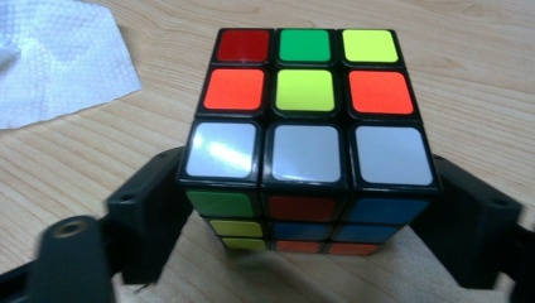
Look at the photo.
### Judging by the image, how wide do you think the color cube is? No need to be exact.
5 cm

